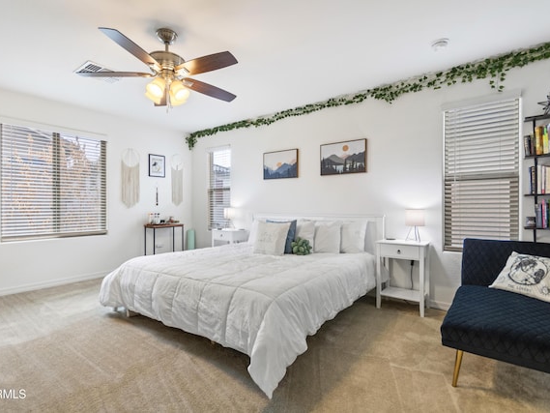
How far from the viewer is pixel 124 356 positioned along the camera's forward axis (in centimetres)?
228

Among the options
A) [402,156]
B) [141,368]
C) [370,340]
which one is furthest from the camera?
[402,156]

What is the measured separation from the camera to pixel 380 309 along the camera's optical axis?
3.44 m

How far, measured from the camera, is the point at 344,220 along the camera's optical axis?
4.02 m

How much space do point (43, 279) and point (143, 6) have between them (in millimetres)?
3822

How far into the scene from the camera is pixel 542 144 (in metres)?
2.73

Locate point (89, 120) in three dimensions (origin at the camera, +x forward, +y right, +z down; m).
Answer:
(4.56, -2.86, -1.32)

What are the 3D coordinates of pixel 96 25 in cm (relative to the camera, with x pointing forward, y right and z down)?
(243, -147, -148)

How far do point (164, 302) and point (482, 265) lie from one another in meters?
2.80

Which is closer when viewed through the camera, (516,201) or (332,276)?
(332,276)

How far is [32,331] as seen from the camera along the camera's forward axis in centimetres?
269

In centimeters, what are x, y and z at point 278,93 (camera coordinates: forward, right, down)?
(397, 5, -149)

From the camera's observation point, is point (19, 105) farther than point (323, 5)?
Yes

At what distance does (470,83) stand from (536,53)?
0.55 m

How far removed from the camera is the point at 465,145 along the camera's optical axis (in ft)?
11.0

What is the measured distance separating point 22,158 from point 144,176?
5.62ft

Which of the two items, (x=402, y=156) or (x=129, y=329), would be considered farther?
(x=402, y=156)

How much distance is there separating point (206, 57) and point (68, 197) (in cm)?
343

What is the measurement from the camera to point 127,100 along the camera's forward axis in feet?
13.6

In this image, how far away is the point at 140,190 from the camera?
5.22 meters

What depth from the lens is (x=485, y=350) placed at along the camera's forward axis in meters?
1.80

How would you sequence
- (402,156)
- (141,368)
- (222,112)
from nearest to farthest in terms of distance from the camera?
(141,368)
(402,156)
(222,112)

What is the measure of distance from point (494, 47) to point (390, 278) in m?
2.61
